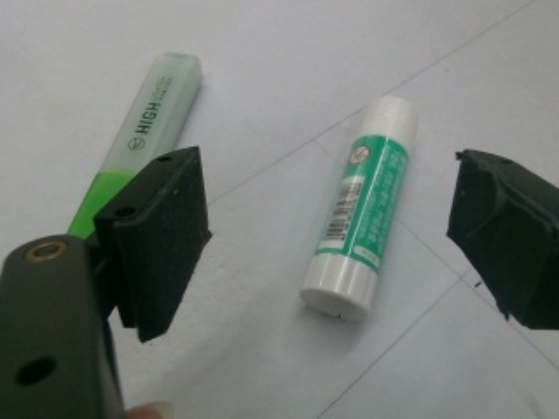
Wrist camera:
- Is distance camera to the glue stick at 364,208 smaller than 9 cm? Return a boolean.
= false
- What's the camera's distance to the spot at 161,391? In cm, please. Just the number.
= 13
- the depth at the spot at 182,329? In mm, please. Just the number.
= 141
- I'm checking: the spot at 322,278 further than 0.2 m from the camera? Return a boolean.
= false
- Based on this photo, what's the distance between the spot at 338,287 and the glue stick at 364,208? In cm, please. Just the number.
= 3
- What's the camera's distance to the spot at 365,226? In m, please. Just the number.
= 0.13
